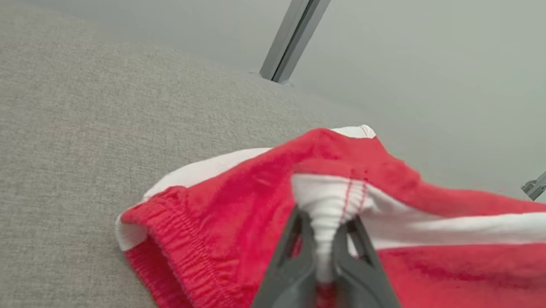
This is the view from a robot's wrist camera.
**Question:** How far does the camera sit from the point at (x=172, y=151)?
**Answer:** approximately 10.0 inches

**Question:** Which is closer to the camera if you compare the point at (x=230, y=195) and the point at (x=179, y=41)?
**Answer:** the point at (x=230, y=195)

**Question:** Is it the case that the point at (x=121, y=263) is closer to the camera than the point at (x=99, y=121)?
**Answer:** yes

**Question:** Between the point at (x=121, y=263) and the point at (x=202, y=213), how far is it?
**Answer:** approximately 1.8 inches

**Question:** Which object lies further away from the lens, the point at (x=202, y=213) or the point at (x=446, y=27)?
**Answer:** the point at (x=446, y=27)

